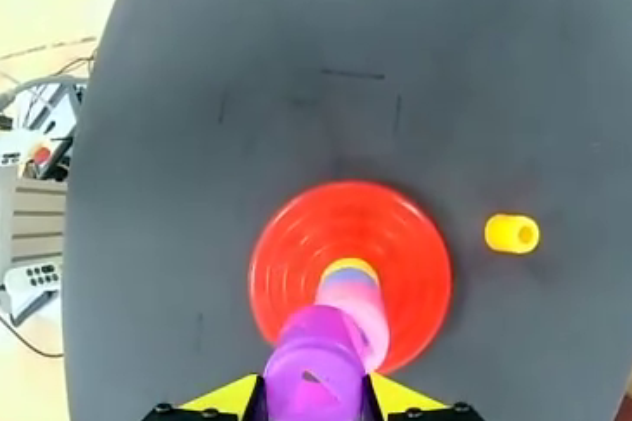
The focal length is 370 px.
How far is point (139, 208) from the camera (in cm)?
33.3
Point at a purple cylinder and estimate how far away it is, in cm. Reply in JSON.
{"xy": [314, 375], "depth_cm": 10.5}
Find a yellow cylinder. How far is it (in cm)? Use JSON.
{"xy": [509, 233], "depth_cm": 25.9}
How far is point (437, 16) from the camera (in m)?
0.28
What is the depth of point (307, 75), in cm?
30.3
